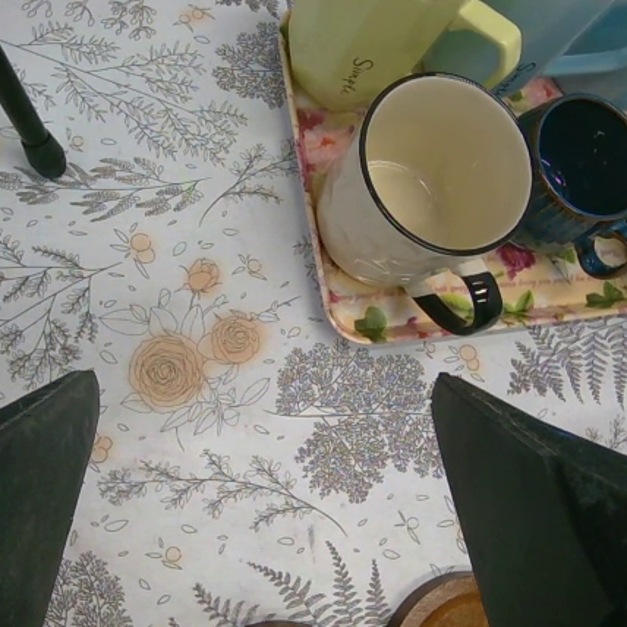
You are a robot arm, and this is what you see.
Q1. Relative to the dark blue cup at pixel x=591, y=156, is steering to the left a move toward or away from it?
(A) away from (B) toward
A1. (A) away from

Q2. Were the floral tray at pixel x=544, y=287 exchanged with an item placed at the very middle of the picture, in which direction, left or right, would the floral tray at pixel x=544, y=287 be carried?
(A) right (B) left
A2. (B) left

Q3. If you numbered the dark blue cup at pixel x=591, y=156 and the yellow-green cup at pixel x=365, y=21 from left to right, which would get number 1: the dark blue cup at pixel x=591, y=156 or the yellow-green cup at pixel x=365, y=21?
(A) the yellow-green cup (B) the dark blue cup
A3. (A) the yellow-green cup

